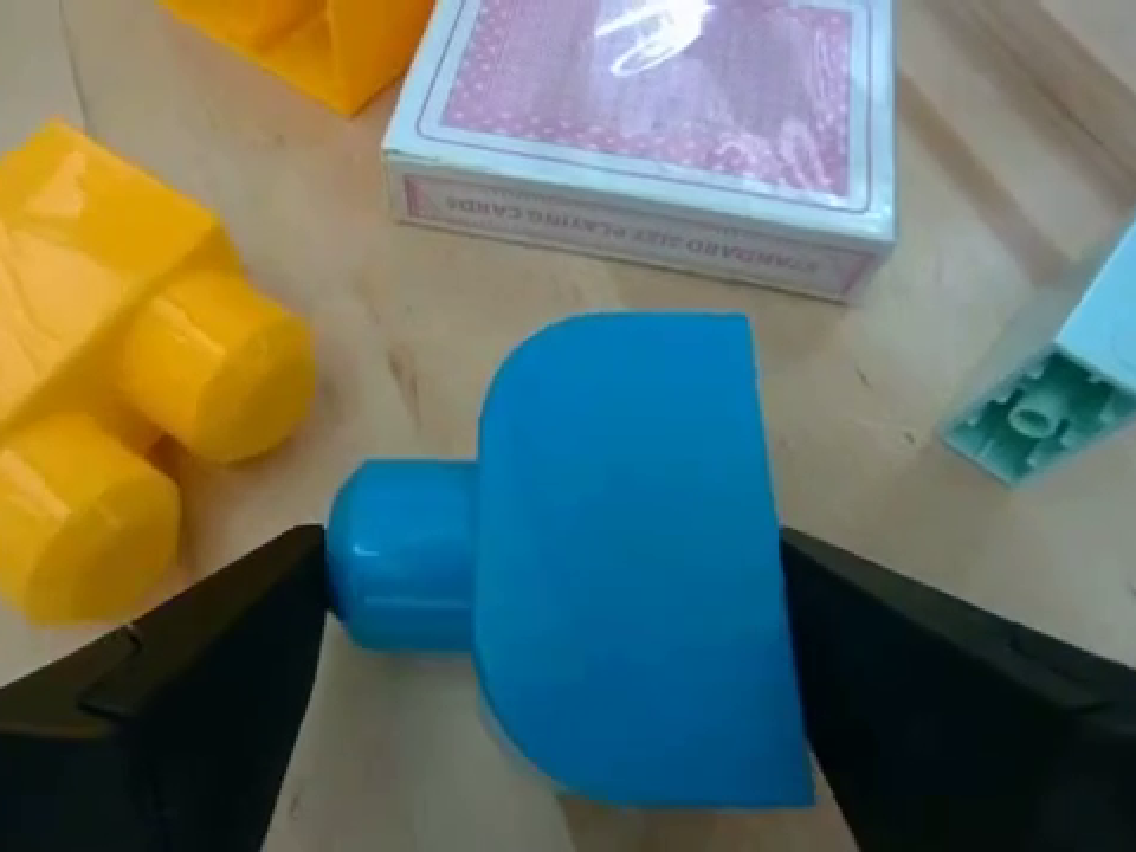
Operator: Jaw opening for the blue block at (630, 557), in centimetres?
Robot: I'd say 5.6 centimetres.
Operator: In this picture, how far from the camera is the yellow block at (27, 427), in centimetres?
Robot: Roughly 10.5 centimetres.
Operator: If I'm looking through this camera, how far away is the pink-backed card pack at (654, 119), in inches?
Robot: It's roughly 5.6 inches from the lens.
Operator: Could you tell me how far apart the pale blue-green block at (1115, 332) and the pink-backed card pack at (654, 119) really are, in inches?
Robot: Estimated: 3.2 inches.
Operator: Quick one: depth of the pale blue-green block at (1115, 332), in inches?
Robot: About 4.2 inches.
